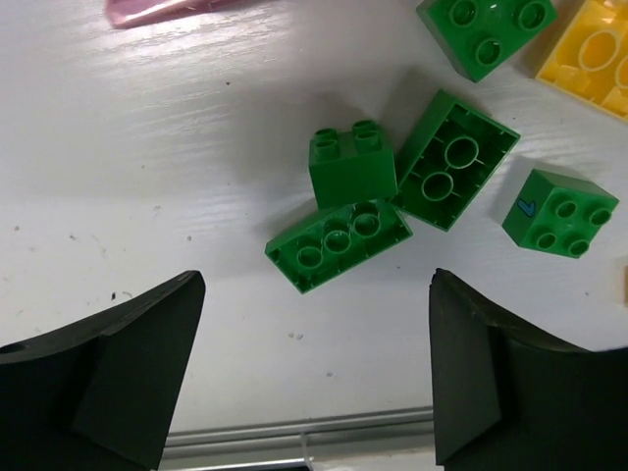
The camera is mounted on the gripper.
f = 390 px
the table at pixel x=147, y=147 further than 10 cm from cam
True or false? -> true
If you measured straight from pixel x=262, y=304 to the table at pixel x=147, y=147 with a ruler, what would you get? -> about 10 cm
What distance is pixel x=474, y=272 from the camera at? -> about 21 cm
i need the depth for pixel x=480, y=310 -> about 10 cm
